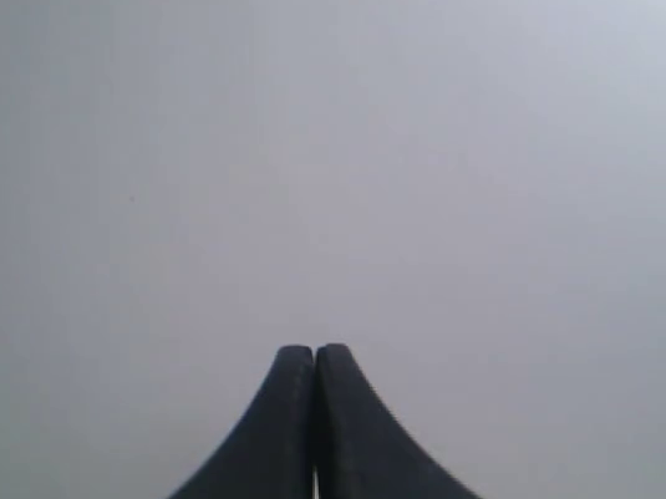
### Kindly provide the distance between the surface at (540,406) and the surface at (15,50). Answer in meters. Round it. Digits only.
0.74

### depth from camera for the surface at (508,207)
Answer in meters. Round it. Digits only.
0.73

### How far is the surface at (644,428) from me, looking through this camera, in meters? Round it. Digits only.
0.72

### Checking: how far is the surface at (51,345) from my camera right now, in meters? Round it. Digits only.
0.70

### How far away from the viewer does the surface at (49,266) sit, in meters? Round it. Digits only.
0.70

